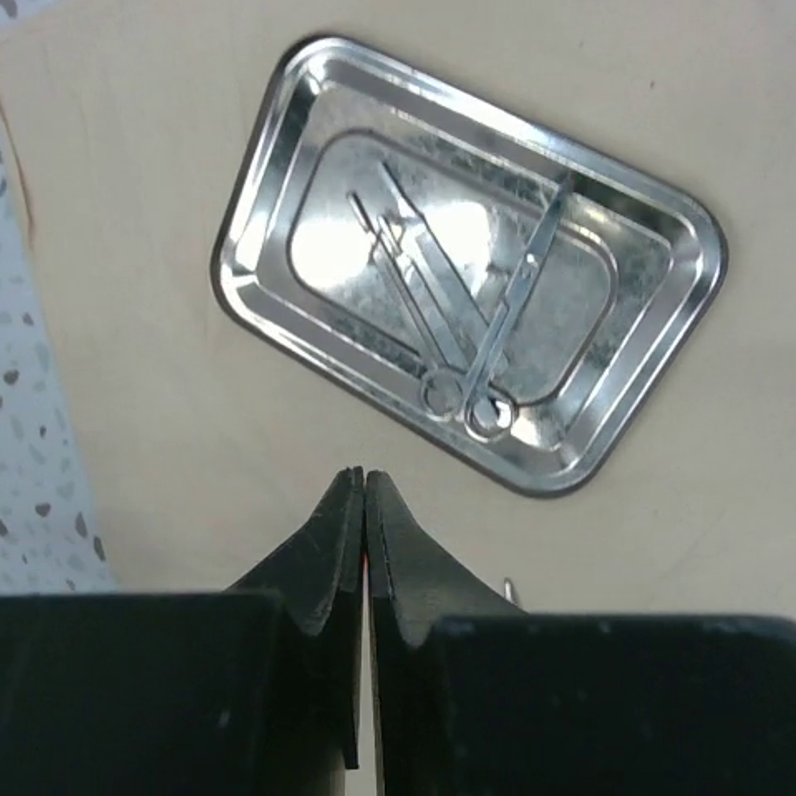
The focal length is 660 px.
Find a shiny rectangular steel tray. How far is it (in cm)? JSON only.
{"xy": [488, 277], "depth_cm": 33.1}
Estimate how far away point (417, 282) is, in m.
0.346
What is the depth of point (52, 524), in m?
0.517
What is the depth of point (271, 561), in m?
0.093
